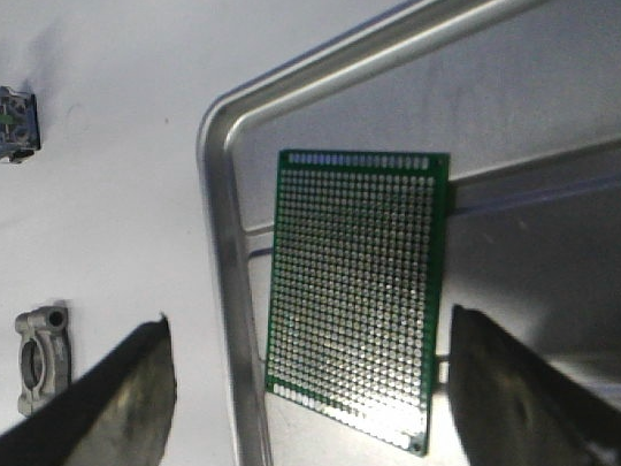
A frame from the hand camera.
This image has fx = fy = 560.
Report the depth value at the tray seen at [236, 321].

Somewhere near 19.5 centimetres.

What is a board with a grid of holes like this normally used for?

Building prototype electronic circuits

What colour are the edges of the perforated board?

Dark green

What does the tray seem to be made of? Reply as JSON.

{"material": "metal"}

please estimate depth for the spot at pixel [240, 366]

Close to 19.3 centimetres.

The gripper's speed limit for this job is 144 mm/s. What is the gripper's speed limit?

The gripper's speed limit is 144 mm/s.

